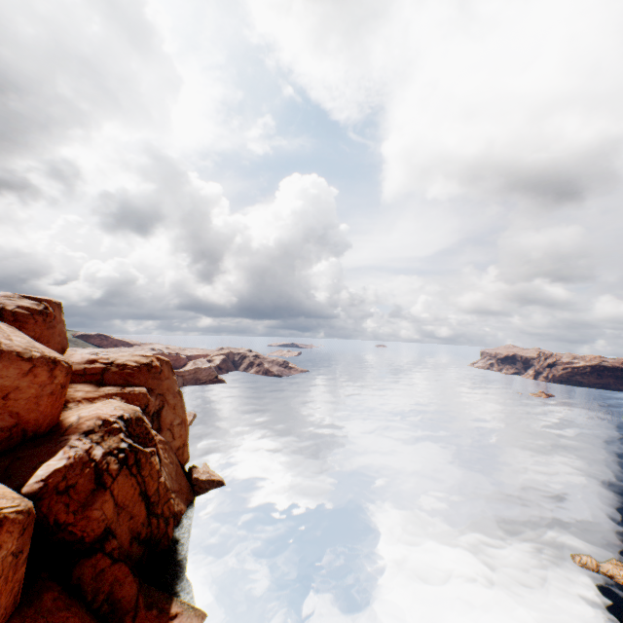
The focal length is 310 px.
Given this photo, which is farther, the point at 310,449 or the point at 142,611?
the point at 310,449

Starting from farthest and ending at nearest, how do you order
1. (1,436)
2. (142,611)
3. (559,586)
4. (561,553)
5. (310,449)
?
(310,449) → (561,553) → (559,586) → (1,436) → (142,611)

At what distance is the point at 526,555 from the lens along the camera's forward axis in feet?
120

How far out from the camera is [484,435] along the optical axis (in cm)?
7675

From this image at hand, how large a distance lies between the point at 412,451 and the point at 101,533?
56.4 m

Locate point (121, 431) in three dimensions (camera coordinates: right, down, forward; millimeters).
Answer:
(-19741, 12471, 32312)

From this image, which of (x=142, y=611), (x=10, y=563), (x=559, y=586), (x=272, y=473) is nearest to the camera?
(x=10, y=563)

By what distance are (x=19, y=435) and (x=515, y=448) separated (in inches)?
3339

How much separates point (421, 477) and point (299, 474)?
21253 mm

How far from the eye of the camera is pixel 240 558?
34.5 m

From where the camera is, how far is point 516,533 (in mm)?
40188

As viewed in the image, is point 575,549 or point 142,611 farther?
point 575,549

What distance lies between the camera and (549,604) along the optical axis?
98.5 feet

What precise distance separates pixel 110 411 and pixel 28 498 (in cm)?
1190

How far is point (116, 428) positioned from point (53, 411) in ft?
21.0

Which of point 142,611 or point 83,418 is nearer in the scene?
point 142,611

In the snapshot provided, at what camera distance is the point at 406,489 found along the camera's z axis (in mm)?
50344

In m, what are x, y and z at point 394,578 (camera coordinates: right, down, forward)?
(8.66, 27.80, 32.41)

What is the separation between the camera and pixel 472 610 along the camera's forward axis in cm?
2905

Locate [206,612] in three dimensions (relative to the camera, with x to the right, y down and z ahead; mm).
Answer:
(-9401, 27066, 27984)

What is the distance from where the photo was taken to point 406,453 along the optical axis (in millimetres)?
64500

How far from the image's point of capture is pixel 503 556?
3616 centimetres

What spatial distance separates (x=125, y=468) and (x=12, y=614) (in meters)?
11.2
